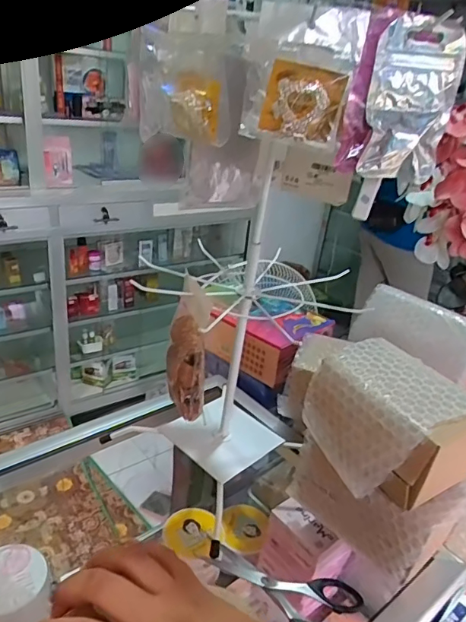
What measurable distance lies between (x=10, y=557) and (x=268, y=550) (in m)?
0.300

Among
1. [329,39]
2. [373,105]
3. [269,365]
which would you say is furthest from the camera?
[269,365]

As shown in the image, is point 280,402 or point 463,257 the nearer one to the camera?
point 280,402

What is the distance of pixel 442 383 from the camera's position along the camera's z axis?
43.5 cm

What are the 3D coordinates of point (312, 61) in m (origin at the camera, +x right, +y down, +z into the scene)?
(0.046, -0.144, 0.289)

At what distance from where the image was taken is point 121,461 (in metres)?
1.814

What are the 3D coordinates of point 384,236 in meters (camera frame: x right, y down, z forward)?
(0.701, -0.344, 2.288)

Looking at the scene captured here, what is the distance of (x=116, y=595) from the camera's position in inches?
9.73

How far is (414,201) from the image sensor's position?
1.140m

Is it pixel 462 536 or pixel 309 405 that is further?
pixel 462 536

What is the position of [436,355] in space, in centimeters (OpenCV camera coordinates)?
(24.8, 5.5, 59.5)

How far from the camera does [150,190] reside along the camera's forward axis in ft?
6.068

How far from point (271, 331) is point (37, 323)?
4.757ft

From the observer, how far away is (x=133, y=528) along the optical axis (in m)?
1.601

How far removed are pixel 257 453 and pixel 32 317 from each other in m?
1.546

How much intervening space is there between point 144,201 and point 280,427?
139.8 centimetres

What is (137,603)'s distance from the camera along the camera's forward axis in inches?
9.73

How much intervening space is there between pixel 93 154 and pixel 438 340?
5.855 ft

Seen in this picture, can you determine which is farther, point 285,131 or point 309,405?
point 309,405

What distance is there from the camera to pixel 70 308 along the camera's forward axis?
1913 millimetres

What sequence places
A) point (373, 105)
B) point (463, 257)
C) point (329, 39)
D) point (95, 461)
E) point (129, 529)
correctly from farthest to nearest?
point (95, 461), point (129, 529), point (463, 257), point (373, 105), point (329, 39)

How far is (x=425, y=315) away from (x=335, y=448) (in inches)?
10.14

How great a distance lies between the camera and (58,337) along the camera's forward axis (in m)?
1.821
